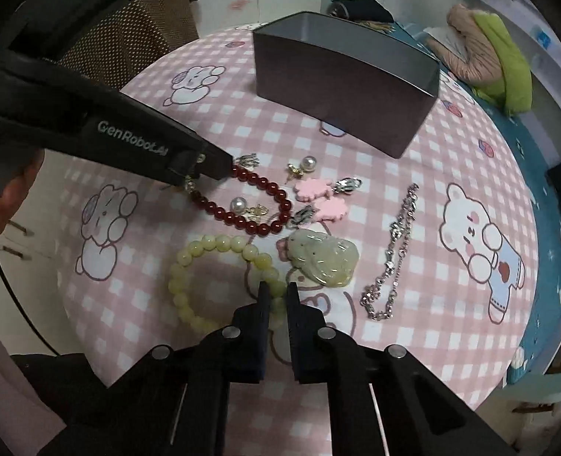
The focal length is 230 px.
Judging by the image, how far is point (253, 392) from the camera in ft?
0.34

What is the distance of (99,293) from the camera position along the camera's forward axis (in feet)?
0.40

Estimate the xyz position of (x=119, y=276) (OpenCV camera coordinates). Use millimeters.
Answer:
(-110, 33, 126)

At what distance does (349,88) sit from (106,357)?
25.2 centimetres

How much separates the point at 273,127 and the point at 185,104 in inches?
3.77

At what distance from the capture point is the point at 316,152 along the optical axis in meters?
0.16

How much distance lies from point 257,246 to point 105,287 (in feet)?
0.38

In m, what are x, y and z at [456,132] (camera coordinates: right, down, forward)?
(0.196, -0.107, 0.181)

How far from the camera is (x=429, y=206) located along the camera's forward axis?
0.15 metres

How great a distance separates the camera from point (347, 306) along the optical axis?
0.12 meters

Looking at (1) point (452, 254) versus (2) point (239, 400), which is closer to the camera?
(2) point (239, 400)

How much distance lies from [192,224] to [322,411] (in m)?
0.14

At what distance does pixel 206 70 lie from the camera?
207 millimetres

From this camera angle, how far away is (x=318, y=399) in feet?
0.34

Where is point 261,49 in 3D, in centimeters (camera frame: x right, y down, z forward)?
(-1.4, -13.7, 13.4)

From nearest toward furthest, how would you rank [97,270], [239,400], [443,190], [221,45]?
[239,400]
[97,270]
[443,190]
[221,45]

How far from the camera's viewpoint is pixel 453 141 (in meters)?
0.17

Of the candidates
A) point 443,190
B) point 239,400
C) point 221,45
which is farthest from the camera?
point 221,45

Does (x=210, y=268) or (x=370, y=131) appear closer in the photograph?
(x=210, y=268)

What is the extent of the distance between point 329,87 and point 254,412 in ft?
0.71

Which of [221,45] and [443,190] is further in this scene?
[221,45]

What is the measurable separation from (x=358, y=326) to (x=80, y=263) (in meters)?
0.20

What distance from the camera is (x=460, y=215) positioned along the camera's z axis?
0.475 feet
